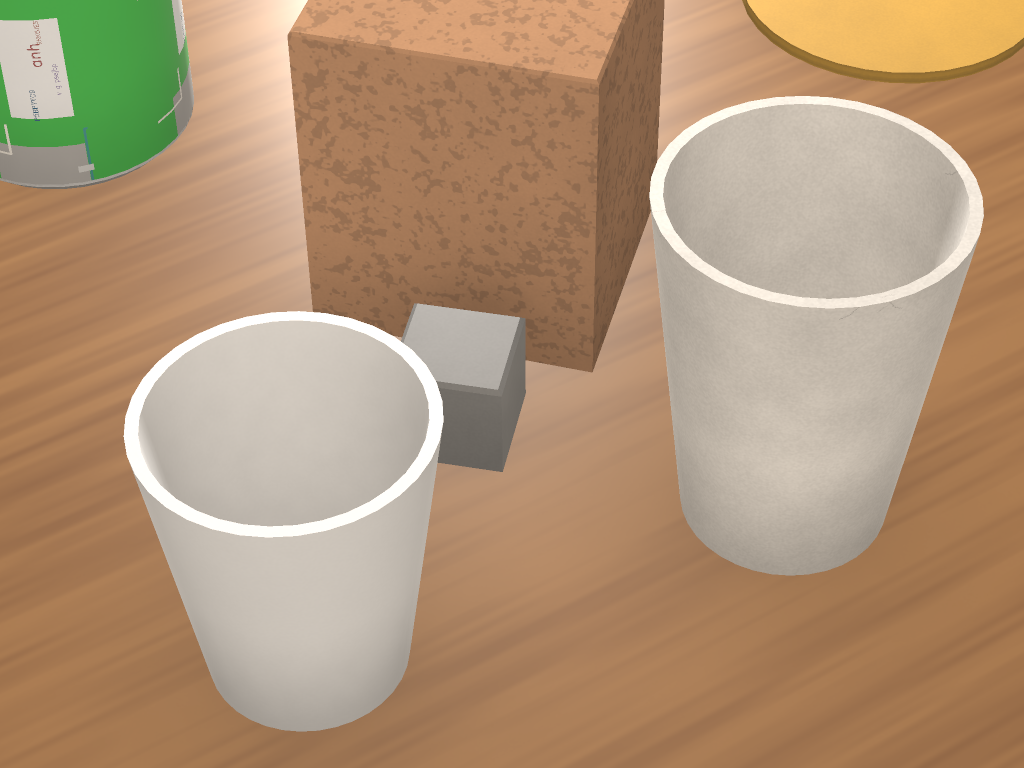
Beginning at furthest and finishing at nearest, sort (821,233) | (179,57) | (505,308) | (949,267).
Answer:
(179,57) → (505,308) → (821,233) → (949,267)

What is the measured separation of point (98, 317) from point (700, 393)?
0.615 feet

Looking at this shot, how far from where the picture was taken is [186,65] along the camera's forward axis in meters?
0.67

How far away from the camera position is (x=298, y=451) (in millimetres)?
526

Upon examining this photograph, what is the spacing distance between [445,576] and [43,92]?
18.7cm

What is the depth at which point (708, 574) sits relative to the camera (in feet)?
1.81

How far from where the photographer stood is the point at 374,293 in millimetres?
604

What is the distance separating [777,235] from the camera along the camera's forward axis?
0.55m

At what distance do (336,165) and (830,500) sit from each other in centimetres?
15.1

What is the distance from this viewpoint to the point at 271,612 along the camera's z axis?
18.92 inches

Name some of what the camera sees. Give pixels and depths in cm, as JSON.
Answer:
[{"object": "box", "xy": [477, 159], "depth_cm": 56.2}]

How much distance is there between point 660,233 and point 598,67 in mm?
63

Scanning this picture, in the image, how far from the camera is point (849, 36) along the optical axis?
70.3 cm

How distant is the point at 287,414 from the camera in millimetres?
520

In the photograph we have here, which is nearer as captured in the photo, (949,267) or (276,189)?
(949,267)

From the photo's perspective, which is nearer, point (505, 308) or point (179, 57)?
point (505, 308)

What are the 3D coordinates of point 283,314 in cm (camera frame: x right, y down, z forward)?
(-5.1, -1.5, 50.6)

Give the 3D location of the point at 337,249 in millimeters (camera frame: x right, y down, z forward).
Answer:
(-46, -35, 596)
